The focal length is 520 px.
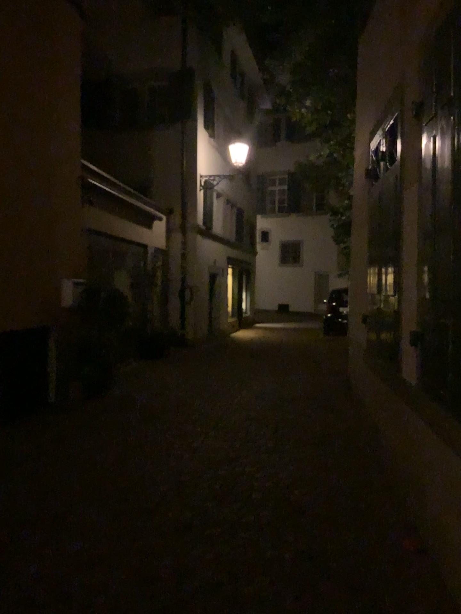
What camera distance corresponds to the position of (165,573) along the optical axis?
109 inches

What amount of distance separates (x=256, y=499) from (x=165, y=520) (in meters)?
0.70

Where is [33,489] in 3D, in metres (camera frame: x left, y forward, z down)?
(1.42, 3.74, 1.37)

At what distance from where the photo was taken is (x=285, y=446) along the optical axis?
4.84 m

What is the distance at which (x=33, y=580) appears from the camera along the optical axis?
2664mm

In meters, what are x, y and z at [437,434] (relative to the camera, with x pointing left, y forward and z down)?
(-1.24, 3.08, 0.80)

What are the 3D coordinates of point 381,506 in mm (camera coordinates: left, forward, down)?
(-1043, 3533, 1411)

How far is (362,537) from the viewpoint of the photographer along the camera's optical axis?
3115 millimetres

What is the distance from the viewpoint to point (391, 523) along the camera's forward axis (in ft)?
10.8

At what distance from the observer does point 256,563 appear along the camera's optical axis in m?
2.85

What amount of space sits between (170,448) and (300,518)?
1.70m

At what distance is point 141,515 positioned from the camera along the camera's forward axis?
3408 mm

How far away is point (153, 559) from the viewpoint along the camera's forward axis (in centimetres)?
291

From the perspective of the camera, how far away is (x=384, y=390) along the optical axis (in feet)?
14.5
